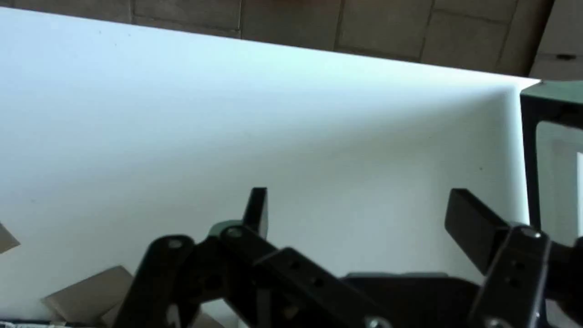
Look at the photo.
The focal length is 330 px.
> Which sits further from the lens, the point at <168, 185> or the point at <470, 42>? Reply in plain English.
The point at <470, 42> is the farther one.
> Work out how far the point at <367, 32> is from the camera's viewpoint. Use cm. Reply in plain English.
Looks like 114.5 cm.
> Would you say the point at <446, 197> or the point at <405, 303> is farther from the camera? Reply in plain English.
The point at <446, 197> is more distant.
